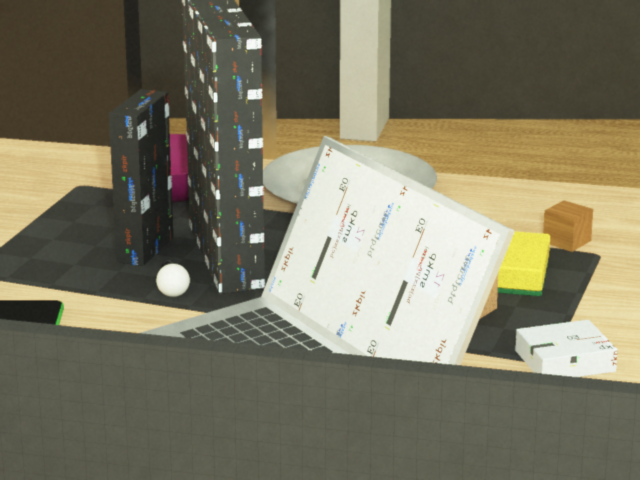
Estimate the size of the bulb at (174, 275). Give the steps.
True span ~ 3.6 cm
Edge pixels: (165, 294), (179, 265)
Apparent span = sqrt((179 - 165)**2 + (294 - 265)**2) = 32 px
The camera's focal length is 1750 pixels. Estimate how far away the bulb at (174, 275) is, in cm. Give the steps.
Depth = focal length * true span / apparent span = 1750 * 3.6 / 32 = 196.9 cm
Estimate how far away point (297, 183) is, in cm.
230.3
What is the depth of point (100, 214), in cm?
222.0
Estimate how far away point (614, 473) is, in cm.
147.6
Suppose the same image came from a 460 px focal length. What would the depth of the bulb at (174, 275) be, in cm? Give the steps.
Depth = focal length * true span / apparent span = 460 * 3.6 / 32 = 51.8 cm
